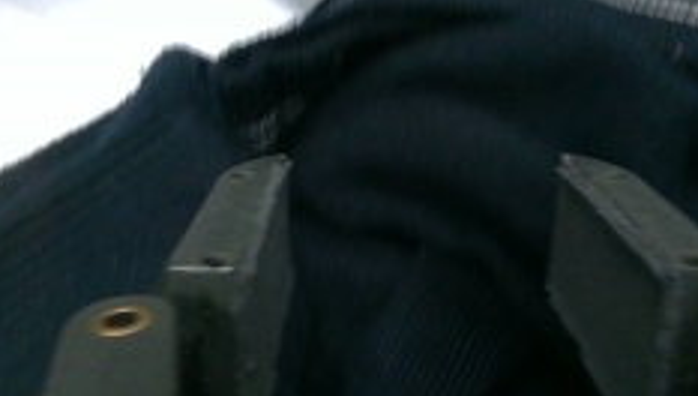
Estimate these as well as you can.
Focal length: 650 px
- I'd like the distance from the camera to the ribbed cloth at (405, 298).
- 0.109 metres from the camera.
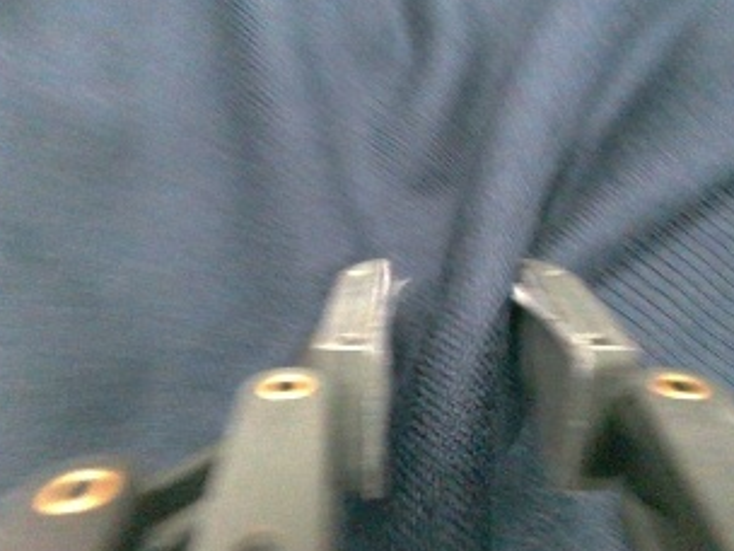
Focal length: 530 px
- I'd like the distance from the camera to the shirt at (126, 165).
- 0.150 metres from the camera.
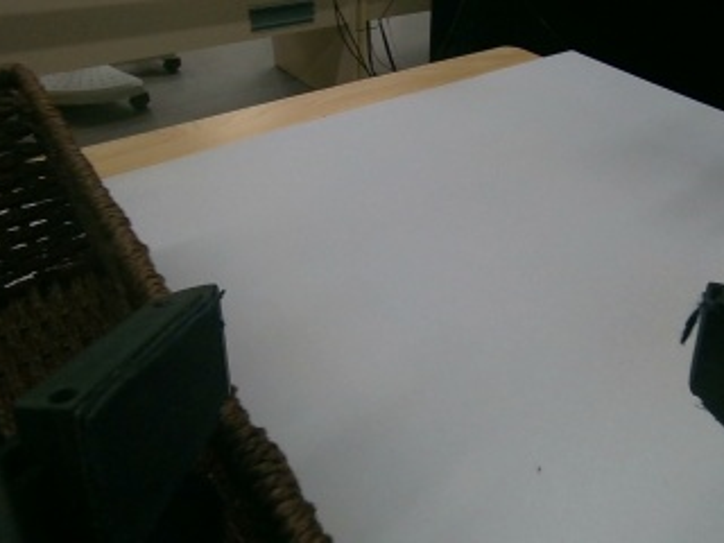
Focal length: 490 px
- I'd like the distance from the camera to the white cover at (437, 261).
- 0.324 metres from the camera.
